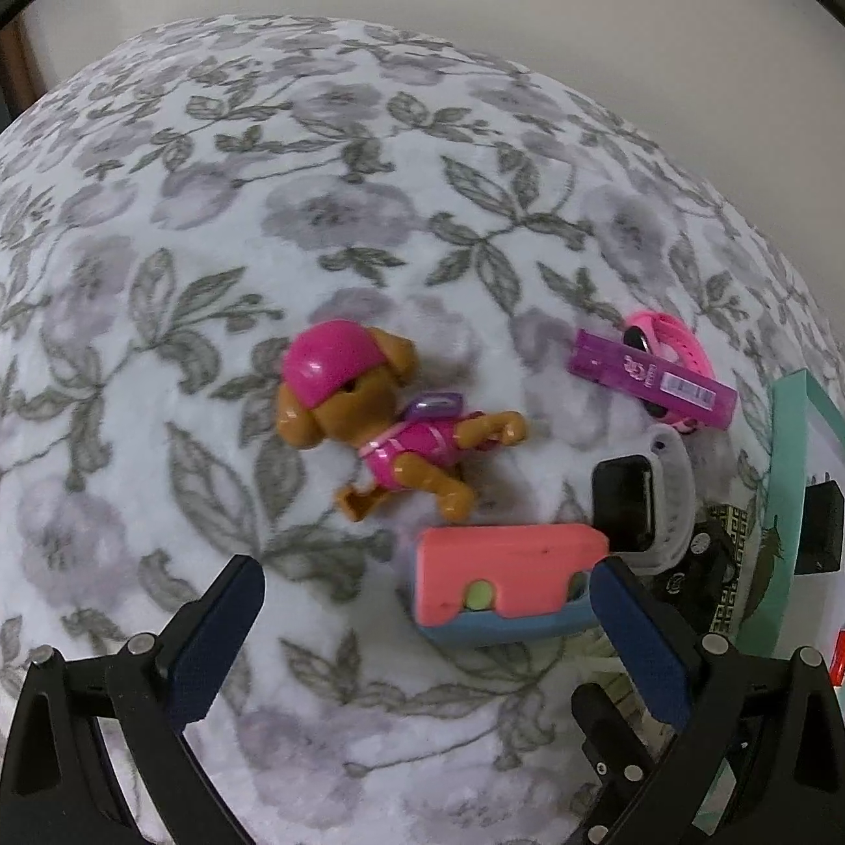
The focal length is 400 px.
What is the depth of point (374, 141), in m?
0.178
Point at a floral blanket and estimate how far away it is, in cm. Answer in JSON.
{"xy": [232, 183], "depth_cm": 15.8}
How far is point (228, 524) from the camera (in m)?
0.129
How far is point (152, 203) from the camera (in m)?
0.149
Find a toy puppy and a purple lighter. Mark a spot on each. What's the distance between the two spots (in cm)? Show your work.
Toy puppy: at (344, 371), depth ~ 11.0 cm
Purple lighter: at (604, 362), depth ~ 15.4 cm
Difference across the image ~ 9.9 cm
Depth difference = 15.4 - 11.0 = 4.4 cm
Total distance = sqrt(difference across the image**2 + depth difference**2) = sqrt(9.9**2 + 4.4**2) = 10.8 cm
